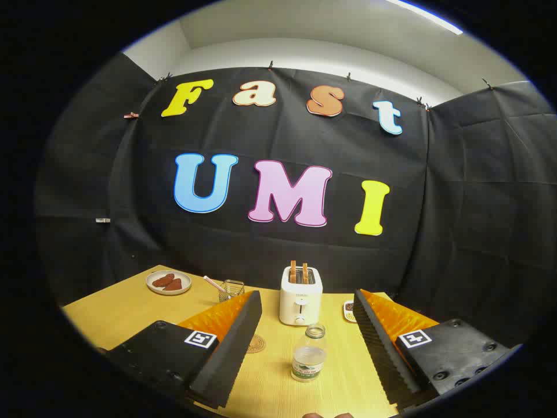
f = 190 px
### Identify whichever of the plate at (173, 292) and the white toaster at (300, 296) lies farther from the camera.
The plate.

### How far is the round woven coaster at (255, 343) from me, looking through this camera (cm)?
39.3cm.

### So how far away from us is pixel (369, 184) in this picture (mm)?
818mm.

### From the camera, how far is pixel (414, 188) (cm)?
80.2cm.

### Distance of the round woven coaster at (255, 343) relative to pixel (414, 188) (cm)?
103.7cm.

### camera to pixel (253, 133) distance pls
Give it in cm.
84.4cm.

